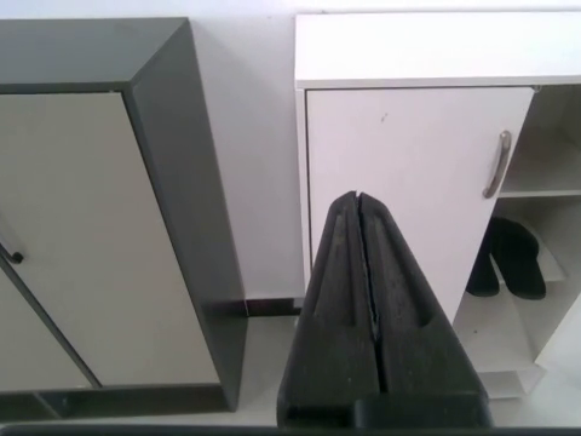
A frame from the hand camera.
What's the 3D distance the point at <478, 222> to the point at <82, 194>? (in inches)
20.4 inches
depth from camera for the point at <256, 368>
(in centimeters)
102.1 centimeters
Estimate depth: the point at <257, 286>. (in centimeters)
106.7 centimeters
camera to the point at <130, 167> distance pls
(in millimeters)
484 millimeters
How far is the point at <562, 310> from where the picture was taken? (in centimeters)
72.2 centimeters
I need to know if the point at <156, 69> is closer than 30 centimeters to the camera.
no
